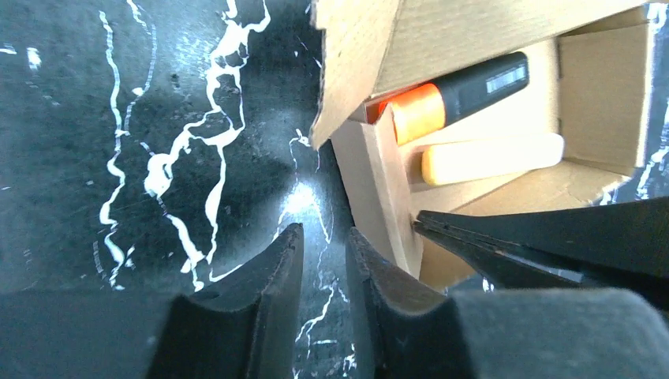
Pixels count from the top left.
The orange-capped marker at (461,88) is at a depth of 19.1 cm.
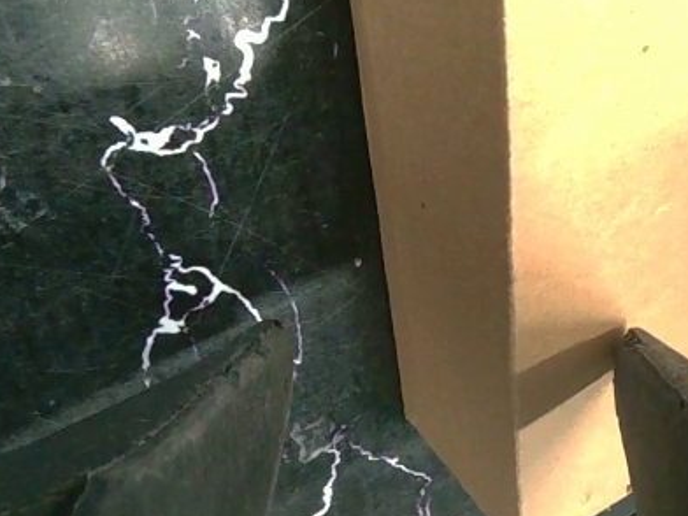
The point at (411,30) is at a depth of 12.2 cm.
